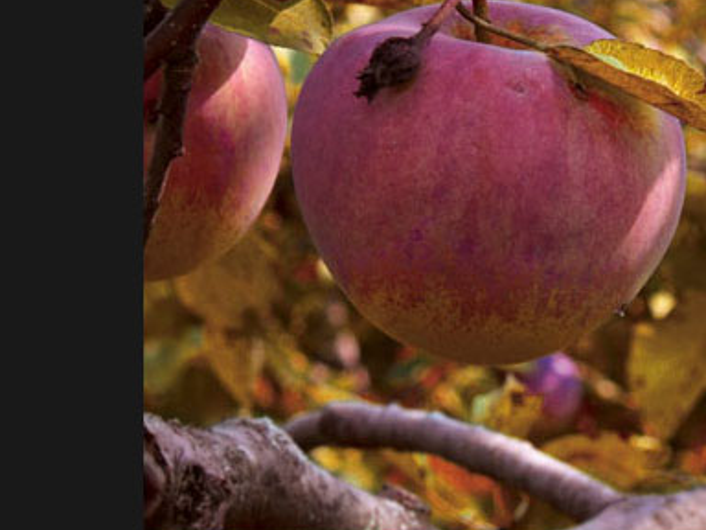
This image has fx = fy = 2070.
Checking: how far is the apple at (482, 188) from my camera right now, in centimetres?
41

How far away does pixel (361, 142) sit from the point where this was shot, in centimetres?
41

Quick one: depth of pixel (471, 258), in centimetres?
41

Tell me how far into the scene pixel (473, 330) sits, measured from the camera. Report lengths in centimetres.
42

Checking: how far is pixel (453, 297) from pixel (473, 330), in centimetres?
1

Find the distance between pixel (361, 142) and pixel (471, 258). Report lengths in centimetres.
3

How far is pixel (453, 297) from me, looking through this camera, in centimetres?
41

